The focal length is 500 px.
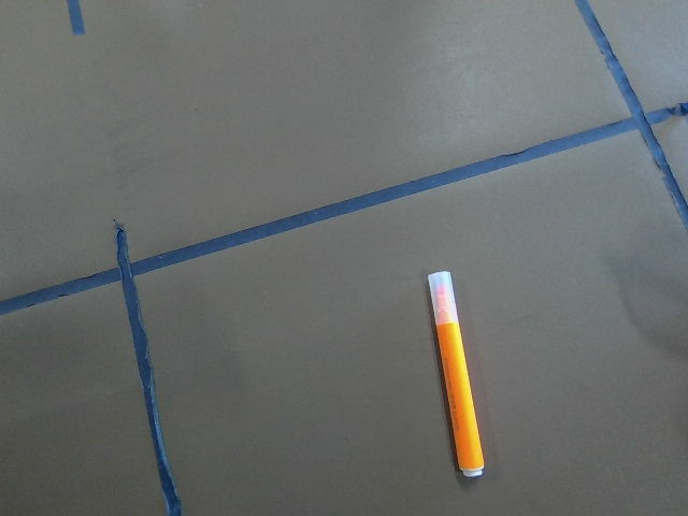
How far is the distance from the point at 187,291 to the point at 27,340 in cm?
11.7

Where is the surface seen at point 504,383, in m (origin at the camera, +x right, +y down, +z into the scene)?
(0.108, 0.083, 0.338)

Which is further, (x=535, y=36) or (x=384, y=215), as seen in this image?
(x=535, y=36)

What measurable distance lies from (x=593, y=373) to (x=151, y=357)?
0.30 meters

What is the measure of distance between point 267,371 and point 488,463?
15.9cm

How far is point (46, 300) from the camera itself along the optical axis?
0.36 m

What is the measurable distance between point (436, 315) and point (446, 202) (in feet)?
0.28

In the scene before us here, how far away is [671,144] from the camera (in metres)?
0.37

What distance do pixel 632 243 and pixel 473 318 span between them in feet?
0.42

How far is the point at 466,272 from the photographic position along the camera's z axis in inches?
14.00

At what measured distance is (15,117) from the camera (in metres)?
0.39

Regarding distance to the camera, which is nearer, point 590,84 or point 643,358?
point 643,358

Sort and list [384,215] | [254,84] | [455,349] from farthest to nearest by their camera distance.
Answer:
[254,84] → [384,215] → [455,349]

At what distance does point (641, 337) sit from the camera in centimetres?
34.3

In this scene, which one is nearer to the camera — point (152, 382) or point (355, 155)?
point (152, 382)

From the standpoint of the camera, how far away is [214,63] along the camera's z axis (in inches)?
15.63

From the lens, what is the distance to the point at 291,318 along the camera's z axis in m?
0.35

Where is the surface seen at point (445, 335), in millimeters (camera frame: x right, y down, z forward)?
(69, 51, 342)

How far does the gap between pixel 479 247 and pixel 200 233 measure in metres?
0.20

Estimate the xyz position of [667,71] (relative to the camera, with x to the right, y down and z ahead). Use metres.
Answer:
(0.251, -0.147, 0.387)

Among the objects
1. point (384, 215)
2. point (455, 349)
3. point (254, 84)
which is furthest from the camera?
point (254, 84)

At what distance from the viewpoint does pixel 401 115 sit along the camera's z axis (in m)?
0.38

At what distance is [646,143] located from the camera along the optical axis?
374mm
